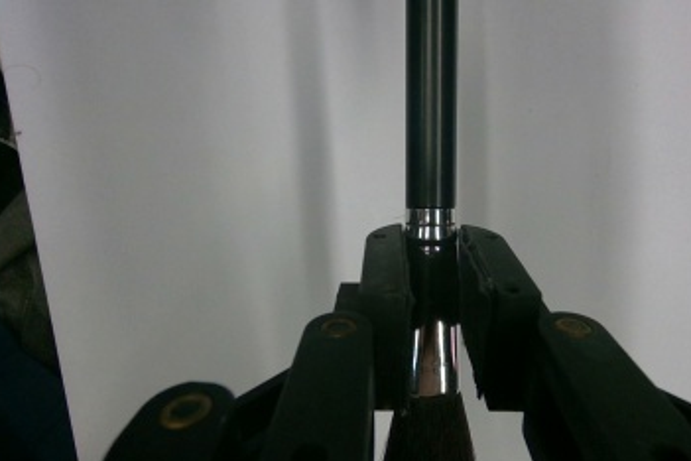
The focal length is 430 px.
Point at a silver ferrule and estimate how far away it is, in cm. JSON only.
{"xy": [434, 381], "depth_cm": 9.1}
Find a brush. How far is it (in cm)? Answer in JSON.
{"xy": [428, 442], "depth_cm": 8.7}
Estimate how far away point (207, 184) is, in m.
0.169
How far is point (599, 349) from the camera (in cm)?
6.7
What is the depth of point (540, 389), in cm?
7.1
